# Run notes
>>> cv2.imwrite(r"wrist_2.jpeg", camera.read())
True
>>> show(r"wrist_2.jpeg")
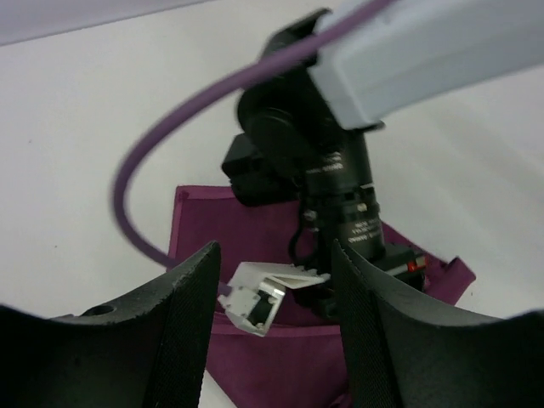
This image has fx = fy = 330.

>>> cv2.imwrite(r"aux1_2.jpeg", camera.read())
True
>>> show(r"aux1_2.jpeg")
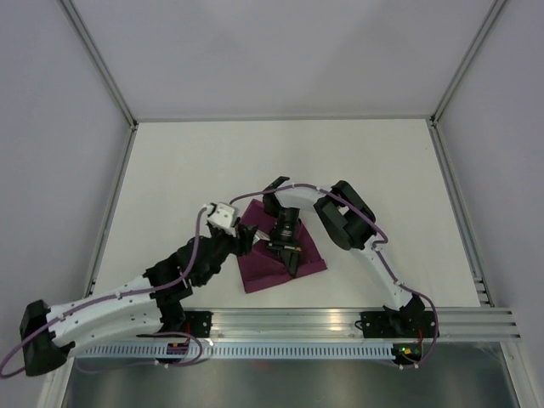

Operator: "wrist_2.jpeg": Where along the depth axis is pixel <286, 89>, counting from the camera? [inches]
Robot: It's about 7.5 in away.
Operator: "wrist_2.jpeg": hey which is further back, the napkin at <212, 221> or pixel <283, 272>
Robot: Farther: the napkin at <212, 221>
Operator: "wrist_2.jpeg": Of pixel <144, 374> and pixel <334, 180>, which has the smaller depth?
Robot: That would be pixel <144, 374>.
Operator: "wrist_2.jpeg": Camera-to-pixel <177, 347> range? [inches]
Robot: I'd estimate 3.5 in.
